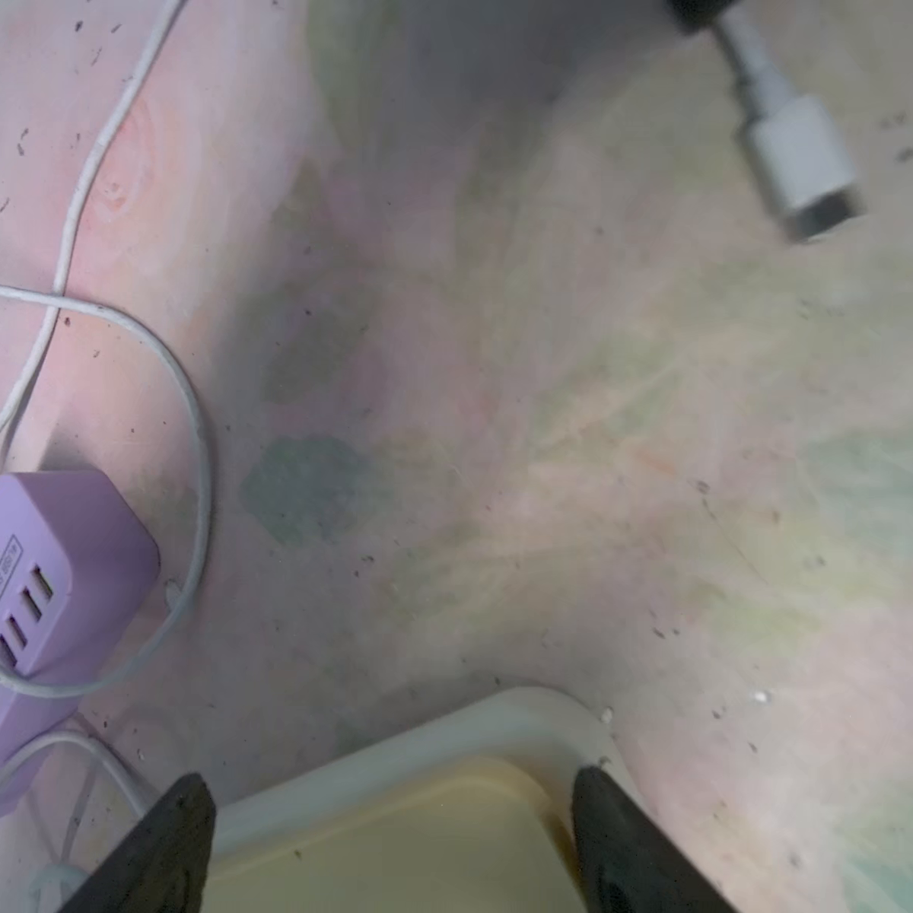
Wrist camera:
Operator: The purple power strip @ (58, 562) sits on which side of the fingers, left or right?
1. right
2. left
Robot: 2
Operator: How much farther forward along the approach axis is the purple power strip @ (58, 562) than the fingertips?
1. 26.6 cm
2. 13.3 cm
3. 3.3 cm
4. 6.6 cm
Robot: 4
